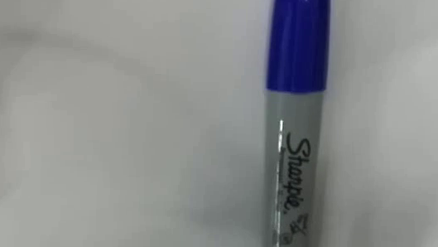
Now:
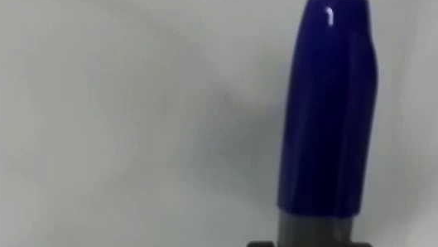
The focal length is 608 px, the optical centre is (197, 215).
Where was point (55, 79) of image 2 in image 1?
[168, 53]
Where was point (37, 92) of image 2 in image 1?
[149, 64]
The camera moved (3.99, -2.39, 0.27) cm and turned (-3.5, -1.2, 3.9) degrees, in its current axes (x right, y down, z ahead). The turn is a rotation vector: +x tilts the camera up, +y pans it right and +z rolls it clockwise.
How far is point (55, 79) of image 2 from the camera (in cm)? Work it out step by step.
Same point in image 1: (168, 53)
Lens distortion: small
Without the rotation = (168, 53) rotated by (3.5, 1.2, -3.9) degrees = (168, 15)
Parallax in x = 168 - 55 = 113 px
Pixels from centre = 168 - 197 = -29 px
Depth = (focal length * move right - pixels from centre * move ahead) / parallax = (608 * 3.99 - (-29) * 0.27) / 113 = (2425.92 - (-7.83)) / 113 = 2433.75 / 113 = 21.5 cm
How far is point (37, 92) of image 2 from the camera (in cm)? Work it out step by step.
Same point in image 1: (149, 64)
Lens distortion: small
Without the rotation = (149, 64) rotated by (3.5, 1.2, -3.9) degrees = (149, 27)
Parallax in x = 149 - 37 = 112 px
Pixels from centre = 149 - 197 = -48 px
Depth = (focal length * move right - pixels from centre * move ahead) / parallax = (608 * 3.99 - (-48) * 0.27) / 112 = (2425.92 - (-12.96)) / 112 = 2438.88 / 112 = 21.8 cm
